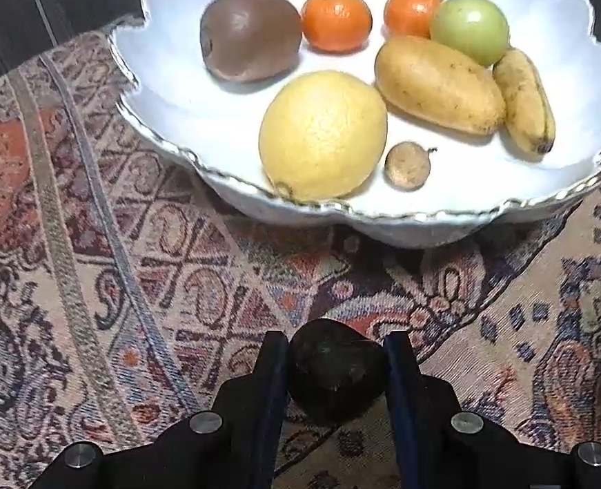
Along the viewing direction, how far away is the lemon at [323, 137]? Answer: 0.160 m
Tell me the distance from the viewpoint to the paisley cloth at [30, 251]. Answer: 0.197 m
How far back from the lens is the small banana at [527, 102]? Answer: 0.188 m
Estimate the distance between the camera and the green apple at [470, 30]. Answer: 0.205 m
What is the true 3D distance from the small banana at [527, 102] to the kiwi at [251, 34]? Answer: 0.151 m
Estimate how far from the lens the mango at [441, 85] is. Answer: 0.194 m
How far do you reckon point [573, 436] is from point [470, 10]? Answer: 0.227 m
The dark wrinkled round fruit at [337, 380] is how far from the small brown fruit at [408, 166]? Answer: 0.117 m
